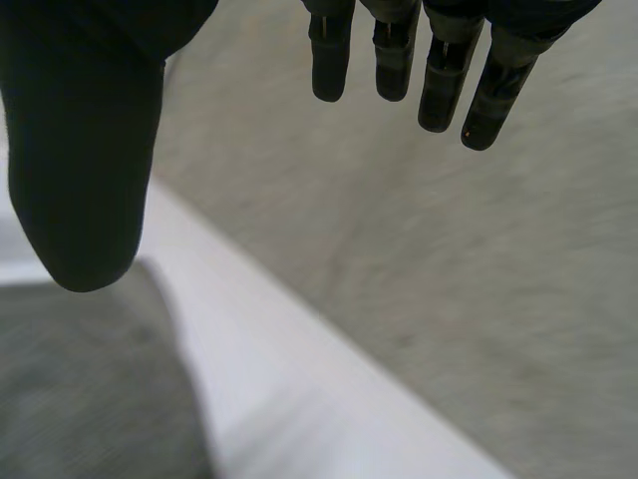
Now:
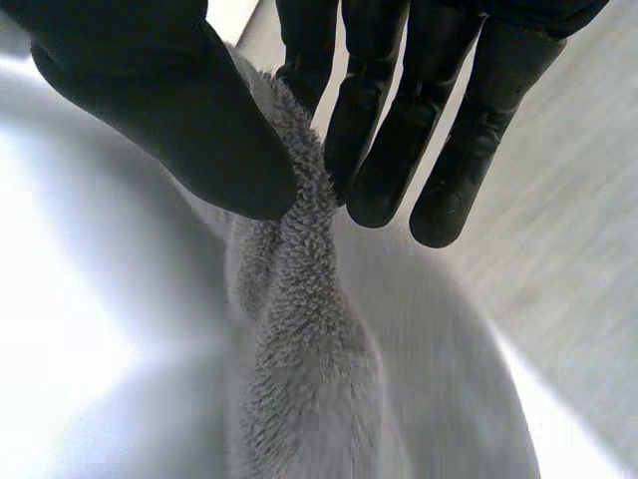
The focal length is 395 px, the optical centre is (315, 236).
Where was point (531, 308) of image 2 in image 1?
[412, 344]
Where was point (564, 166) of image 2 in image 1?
[412, 232]
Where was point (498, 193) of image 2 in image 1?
[371, 257]
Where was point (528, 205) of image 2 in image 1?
[394, 264]
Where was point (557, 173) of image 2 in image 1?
[408, 237]
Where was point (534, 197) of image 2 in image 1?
[397, 257]
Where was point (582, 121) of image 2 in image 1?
[417, 198]
